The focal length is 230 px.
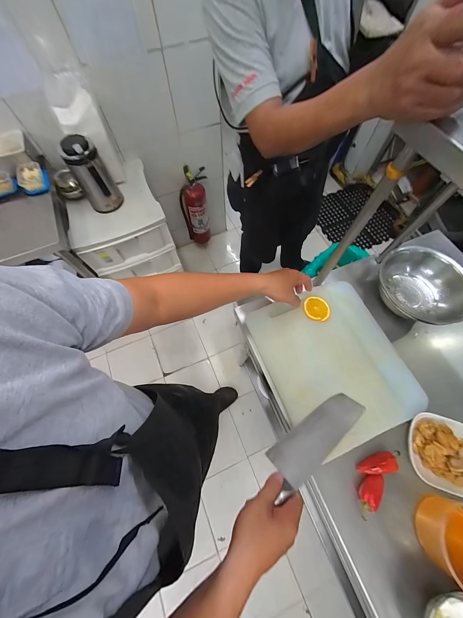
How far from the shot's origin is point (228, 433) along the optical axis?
1336 mm

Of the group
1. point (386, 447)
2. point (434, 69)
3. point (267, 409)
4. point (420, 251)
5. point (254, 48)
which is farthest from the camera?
point (267, 409)

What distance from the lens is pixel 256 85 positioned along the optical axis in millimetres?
484

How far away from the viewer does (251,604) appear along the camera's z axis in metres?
1.047

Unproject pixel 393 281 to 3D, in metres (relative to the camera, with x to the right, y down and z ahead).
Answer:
(0.492, -0.083, 0.693)

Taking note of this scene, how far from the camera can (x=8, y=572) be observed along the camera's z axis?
14.8 centimetres

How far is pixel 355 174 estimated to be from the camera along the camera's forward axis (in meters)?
1.967

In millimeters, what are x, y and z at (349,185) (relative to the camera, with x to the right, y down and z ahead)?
(1048, -1096, 2032)

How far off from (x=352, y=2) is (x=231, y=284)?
651mm

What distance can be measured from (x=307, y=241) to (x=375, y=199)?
1.500 metres

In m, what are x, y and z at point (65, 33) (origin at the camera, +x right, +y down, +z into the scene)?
(-0.595, -0.990, 0.821)

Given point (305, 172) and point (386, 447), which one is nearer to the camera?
point (386, 447)

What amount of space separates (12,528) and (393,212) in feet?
8.263

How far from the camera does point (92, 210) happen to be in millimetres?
1056

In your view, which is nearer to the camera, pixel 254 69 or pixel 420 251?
pixel 254 69

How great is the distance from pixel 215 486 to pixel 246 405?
425 mm

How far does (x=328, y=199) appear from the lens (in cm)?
200.4

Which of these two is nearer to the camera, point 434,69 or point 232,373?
point 434,69

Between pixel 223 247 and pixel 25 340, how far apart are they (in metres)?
1.810

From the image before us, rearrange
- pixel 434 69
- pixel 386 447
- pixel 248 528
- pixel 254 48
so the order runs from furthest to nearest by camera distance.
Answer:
1. pixel 386 447
2. pixel 254 48
3. pixel 248 528
4. pixel 434 69

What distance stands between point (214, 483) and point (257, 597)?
1.603 ft

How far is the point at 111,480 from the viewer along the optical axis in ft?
0.741

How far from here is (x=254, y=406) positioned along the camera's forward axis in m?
1.357
